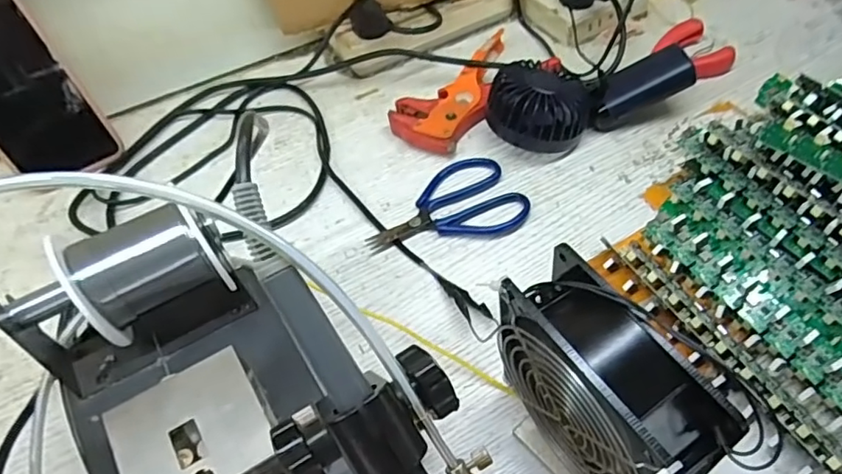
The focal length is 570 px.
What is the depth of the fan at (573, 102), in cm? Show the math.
Endpoints: (486, 105), (697, 80)
True size ≈ 18.9 cm
Size in the image = sqrt((697 - 486)^2 + (105 - 80)^2) = 212 px
Depth = focal length * true size / size in the image = 570 * 18.9 / 212 = 50.8 cm
